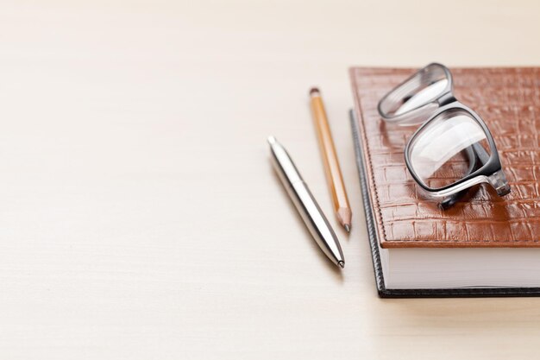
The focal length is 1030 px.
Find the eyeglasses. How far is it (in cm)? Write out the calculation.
Location: (443, 137)
Edge pixels: (407, 78), (499, 194)
Size in pixels = sqrt((499 - 407)**2 + (194 - 78)**2) = 148 px
True size ~ 9.7 cm
Depth = focal length * true size / size in pixels = 1030 * 9.7 / 148 = 67.5 cm
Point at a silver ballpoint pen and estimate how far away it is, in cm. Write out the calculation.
Location: (306, 204)
Edge pixels: (268, 138), (342, 266)
Size in pixels = sqrt((342 - 268)**2 + (266 - 138)**2) = 148 px
True size ~ 10.0 cm
Depth = focal length * true size / size in pixels = 1030 * 10.0 / 148 = 69.6 cm
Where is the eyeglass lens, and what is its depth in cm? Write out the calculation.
Location: (448, 148)
Edge pixels: (416, 174), (479, 124)
Size in pixels = sqrt((479 - 416)**2 + (174 - 124)**2) = 80 px
True size ~ 5.3 cm
Depth = focal length * true size / size in pixels = 1030 * 5.3 / 80 = 68.2 cm
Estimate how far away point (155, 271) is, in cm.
65.8
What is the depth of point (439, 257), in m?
0.634
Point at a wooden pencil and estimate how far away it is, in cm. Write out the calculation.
Location: (330, 160)
Edge pixels: (313, 89), (348, 230)
Size in pixels = sqrt((348 - 313)**2 + (230 - 89)**2) = 145 px
True size ~ 10.4 cm
Depth = focal length * true size / size in pixels = 1030 * 10.4 / 145 = 73.9 cm
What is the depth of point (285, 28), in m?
0.912
